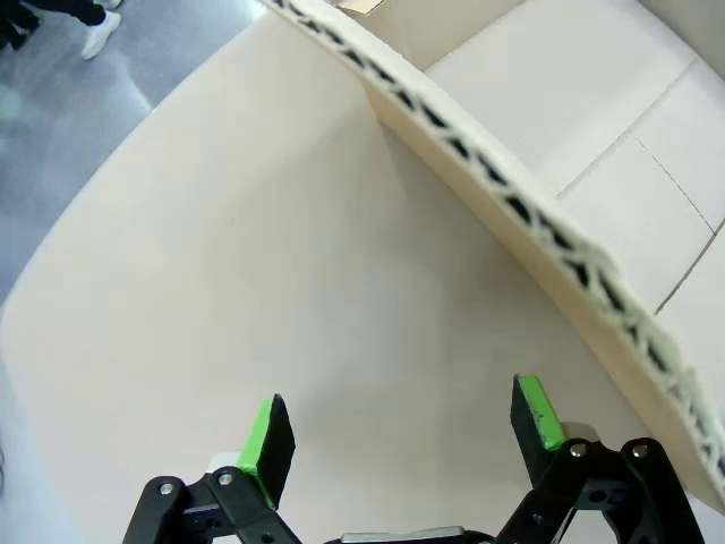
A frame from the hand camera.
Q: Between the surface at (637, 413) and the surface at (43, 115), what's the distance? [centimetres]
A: About 263.7 cm, straight-line.
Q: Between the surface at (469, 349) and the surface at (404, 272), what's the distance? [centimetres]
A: About 6.1 cm, straight-line.
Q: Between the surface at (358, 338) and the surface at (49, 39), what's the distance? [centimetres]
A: About 307.9 cm, straight-line.
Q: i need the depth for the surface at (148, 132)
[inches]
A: It's 12.4 in away.
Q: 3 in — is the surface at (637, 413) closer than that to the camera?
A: No.
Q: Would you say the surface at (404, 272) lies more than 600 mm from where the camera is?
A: No.
